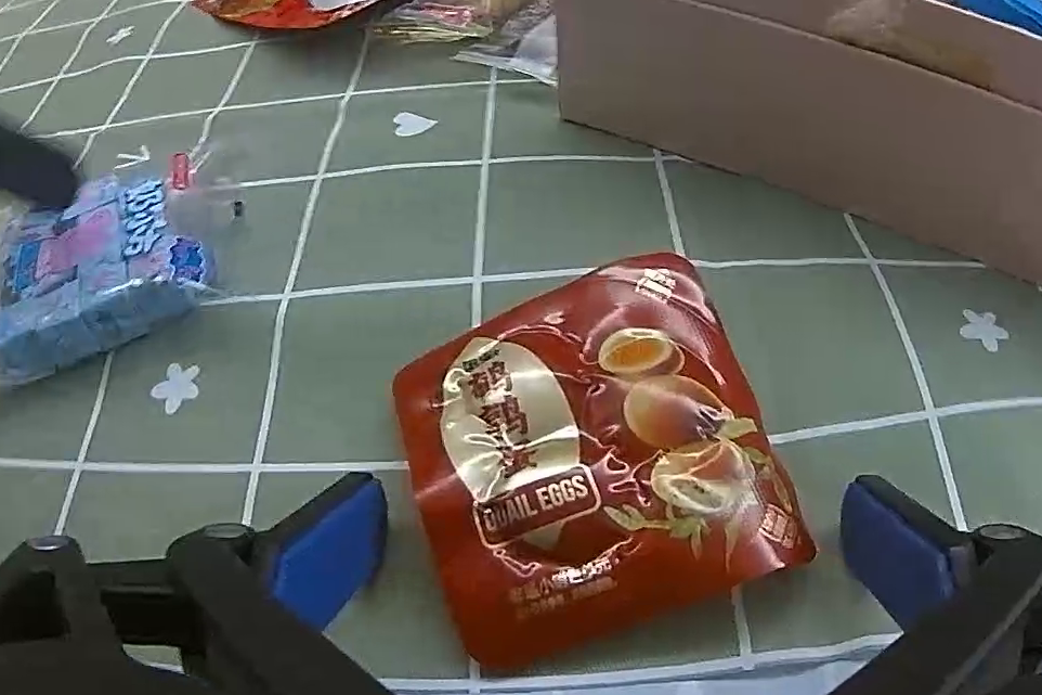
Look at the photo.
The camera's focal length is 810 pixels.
Input: If a visual-servo error is the packet at <88, 281>'s pixel position minus the red quail-egg pouch's, does the x part of that error point right or left?
[1] left [2] right
Output: [1]
Input: Is the packet at <88, 281>'s pixel x-coordinate less than half the image width?
[1] yes [2] no
Output: [1]
Input: In a top-to-bottom list of what's in the photo, would the packet at <88, 281> be placed after the red quail-egg pouch?
[1] no [2] yes
Output: [1]
